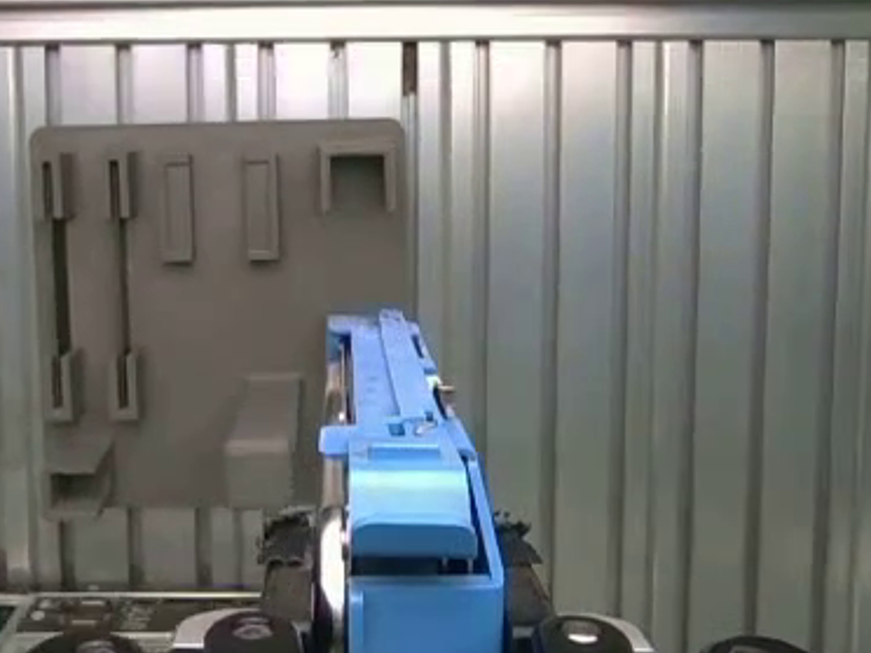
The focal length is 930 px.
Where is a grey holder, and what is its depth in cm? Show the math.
Position in the image: (197, 246)
Edges: (41, 322), (411, 306)
Size in pixels = sqrt((411 - 41)^2 + (322 - 306)^2) = 370 px
True size: about 20.2 cm
Depth = focal length * true size / size in pixels = 930 * 20.2 / 370 = 50.8 cm
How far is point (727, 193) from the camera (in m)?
0.515
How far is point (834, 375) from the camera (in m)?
0.521
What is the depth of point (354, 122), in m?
0.509
